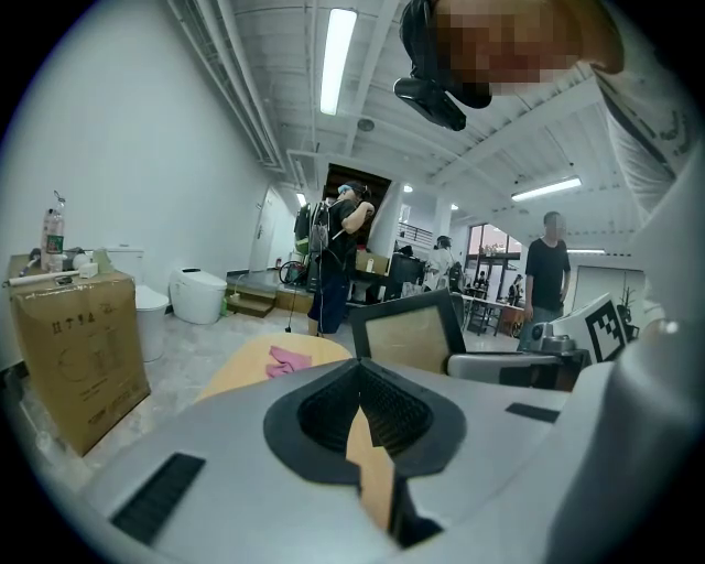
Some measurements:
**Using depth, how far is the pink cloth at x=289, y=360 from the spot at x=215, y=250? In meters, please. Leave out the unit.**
2.32

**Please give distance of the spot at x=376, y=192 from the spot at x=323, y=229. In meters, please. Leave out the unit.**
2.55

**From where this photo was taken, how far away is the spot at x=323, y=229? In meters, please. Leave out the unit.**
1.22

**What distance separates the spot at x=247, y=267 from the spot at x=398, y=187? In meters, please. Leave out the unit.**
3.42

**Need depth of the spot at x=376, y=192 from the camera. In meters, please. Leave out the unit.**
3.23

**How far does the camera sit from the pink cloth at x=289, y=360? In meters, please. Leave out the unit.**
0.55

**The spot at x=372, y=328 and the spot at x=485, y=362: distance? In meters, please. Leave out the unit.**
0.11

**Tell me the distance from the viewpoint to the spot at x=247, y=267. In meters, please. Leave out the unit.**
3.09

